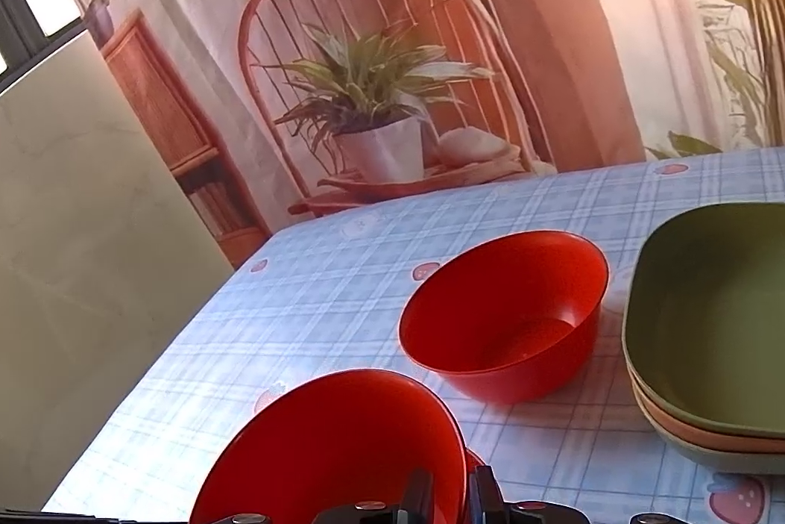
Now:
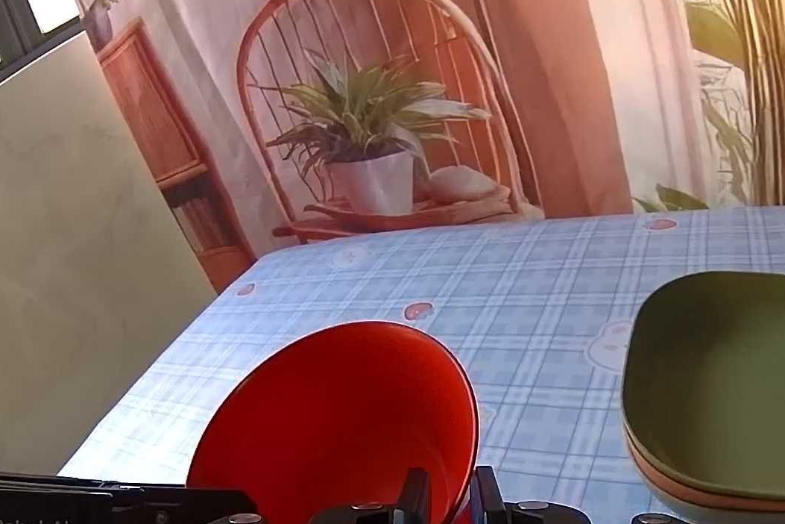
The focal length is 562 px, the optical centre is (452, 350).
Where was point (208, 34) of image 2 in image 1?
[207, 19]
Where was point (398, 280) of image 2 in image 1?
[407, 243]
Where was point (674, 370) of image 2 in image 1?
[685, 310]
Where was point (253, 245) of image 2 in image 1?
[270, 224]
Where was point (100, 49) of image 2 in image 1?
[103, 45]
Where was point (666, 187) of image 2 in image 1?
[678, 134]
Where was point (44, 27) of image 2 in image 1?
[47, 30]
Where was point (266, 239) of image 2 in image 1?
[283, 217]
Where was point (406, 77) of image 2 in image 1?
[406, 42]
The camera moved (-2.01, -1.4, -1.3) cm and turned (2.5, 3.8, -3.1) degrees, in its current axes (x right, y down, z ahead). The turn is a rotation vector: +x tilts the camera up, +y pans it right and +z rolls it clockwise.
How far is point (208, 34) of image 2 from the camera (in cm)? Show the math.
Same point in image 1: (207, 19)
Lens distortion: too large to triangulate
Depth by eye: about 66.3 cm
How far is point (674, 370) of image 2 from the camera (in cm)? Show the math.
Same point in image 1: (685, 310)
Lens distortion: too large to triangulate
Depth by eye: about 29.1 cm
